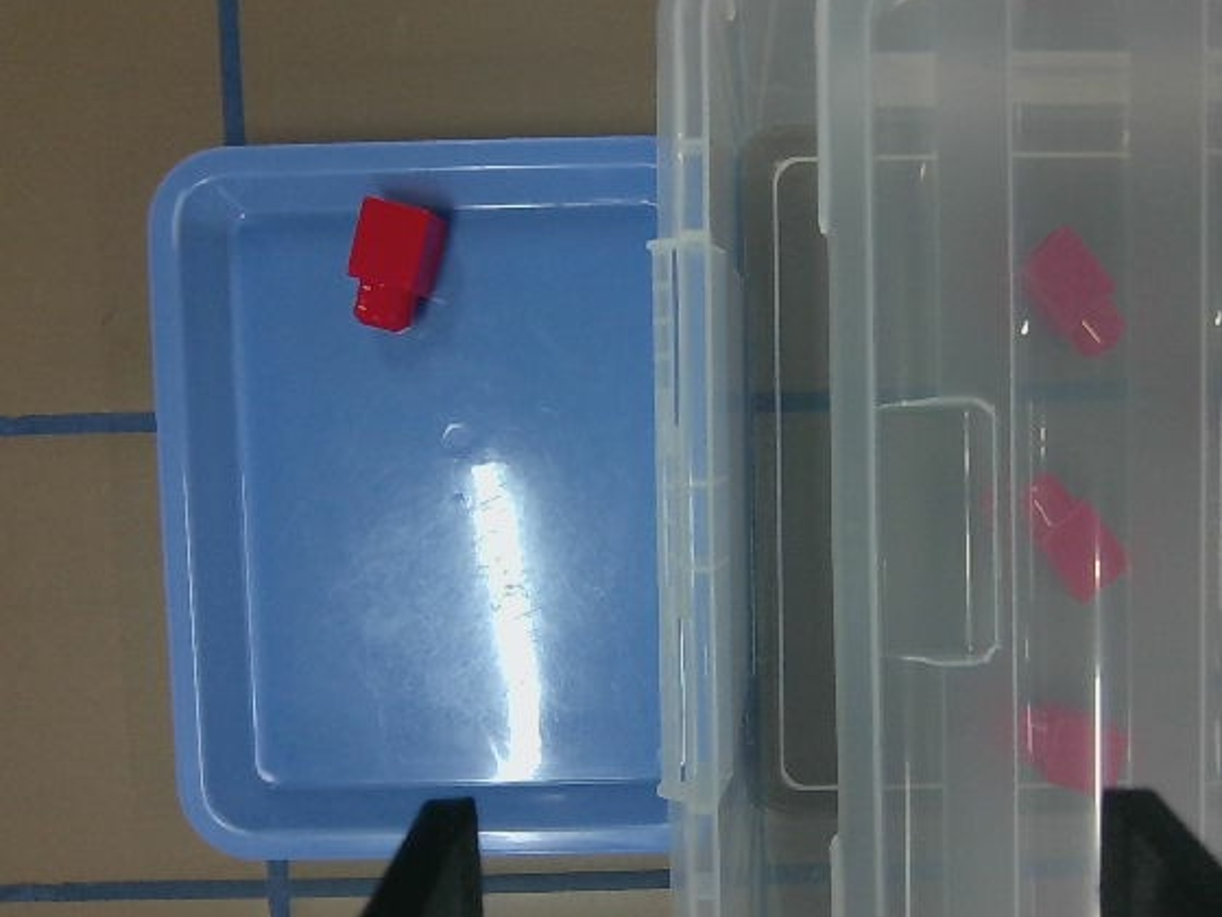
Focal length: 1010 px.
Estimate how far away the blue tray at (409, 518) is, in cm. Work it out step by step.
Physical size ≈ 31.9 cm
Opposite edges: (400, 145), (414, 808)
Size in the image = √((414 - 400)² + (808 - 145)²) = 663 px
Distance = focal length × physical size / size in the image = 1010 × 31.9 / 663 = 48.6 cm
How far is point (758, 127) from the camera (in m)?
0.480
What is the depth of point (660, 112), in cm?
32.5
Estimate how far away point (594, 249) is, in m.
0.488
